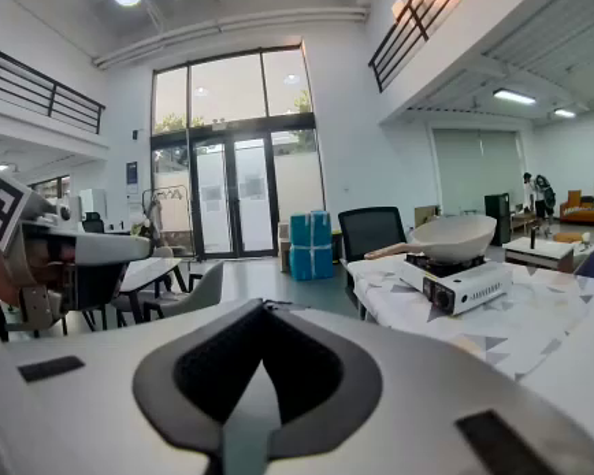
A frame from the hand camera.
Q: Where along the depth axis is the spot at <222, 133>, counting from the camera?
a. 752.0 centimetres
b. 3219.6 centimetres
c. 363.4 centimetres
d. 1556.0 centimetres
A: c
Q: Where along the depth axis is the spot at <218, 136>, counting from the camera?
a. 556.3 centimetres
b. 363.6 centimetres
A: b
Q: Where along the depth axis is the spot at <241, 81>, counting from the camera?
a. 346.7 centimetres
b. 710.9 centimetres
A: a
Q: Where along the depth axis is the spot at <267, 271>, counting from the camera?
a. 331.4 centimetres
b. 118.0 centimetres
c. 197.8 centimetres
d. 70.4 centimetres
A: a
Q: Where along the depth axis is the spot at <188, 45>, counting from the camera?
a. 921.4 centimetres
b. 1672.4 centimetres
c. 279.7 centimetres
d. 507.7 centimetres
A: c
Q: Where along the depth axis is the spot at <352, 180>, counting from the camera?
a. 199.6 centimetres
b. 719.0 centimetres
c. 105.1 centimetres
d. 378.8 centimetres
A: d
